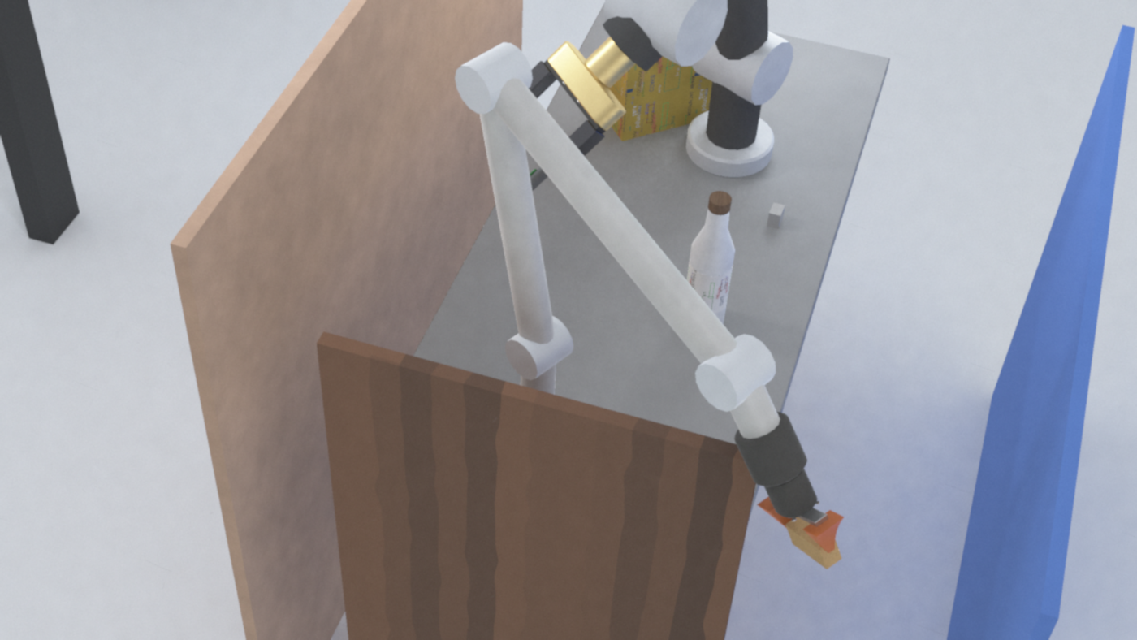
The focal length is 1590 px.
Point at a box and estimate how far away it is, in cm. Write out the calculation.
Pixel: (810, 544)
Edges: (788, 522), (838, 560)
Span in pixels = sqrt((838 - 788)^2 + (560 - 522)^2) = 63 px
Physical span ≈ 7.0 cm
Distance from the camera = focal length * physical span / span in pixels = 1590 * 7.0 / 63 = 176.7 cm
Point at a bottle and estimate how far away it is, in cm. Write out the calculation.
Pixel: (713, 256)
Edges: (690, 252), (733, 259)
Span in pixels = sqrt((733 - 690)^2 + (259 - 252)^2) = 44 px
Physical span ≈ 5.8 cm
Distance from the camera = focal length * physical span / span in pixels = 1590 * 5.8 / 44 = 209.6 cm
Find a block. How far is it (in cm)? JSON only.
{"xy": [776, 215], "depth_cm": 240.2}
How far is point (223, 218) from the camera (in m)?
1.882
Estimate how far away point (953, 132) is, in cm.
380.1
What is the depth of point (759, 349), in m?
1.674
